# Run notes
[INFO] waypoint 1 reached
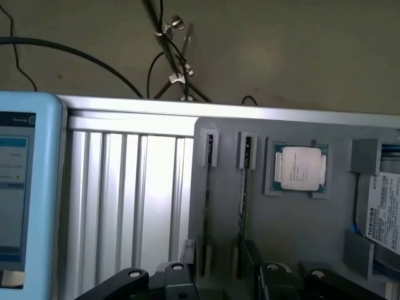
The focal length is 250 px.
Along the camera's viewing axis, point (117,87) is 1108 mm out.
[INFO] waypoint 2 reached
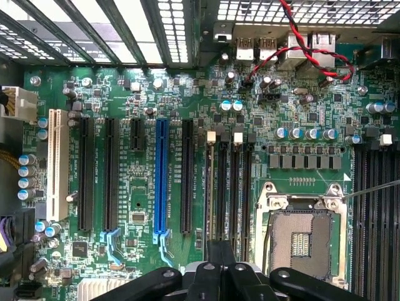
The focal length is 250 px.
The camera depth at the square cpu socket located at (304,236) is 204 mm.
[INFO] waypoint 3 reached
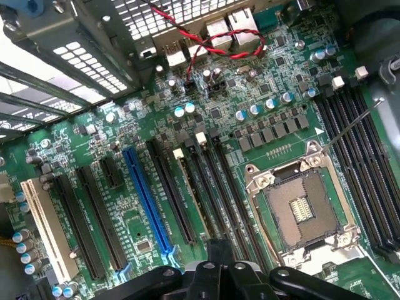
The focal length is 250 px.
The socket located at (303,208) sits 208 mm from the camera.
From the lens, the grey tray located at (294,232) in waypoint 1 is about 252 mm away.
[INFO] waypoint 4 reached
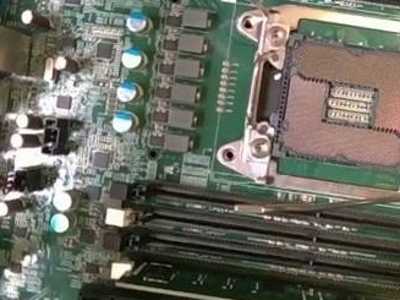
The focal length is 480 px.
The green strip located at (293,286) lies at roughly 194 mm from the camera.
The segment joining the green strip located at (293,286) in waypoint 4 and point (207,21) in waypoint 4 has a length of 114 mm.
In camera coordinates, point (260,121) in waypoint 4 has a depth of 201 mm.
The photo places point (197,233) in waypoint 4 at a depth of 209 mm.
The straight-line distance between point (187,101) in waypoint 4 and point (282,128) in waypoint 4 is 41 mm.
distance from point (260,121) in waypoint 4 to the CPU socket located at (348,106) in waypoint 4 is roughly 38 mm
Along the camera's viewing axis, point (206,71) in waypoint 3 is 196 mm out.
